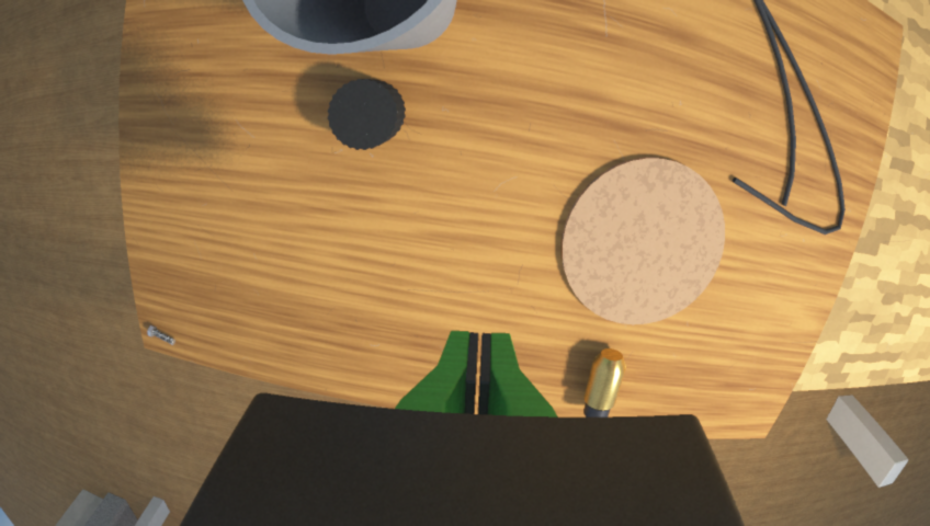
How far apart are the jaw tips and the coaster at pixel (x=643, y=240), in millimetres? 152 millimetres.
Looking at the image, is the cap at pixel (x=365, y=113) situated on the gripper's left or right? Left.
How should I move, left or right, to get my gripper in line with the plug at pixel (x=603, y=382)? Right.
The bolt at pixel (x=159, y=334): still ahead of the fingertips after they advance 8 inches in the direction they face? No.
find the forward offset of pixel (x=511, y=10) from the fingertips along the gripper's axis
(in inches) 5.2 inches.
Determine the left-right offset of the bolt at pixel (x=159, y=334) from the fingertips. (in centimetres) 23.6 centimetres left.
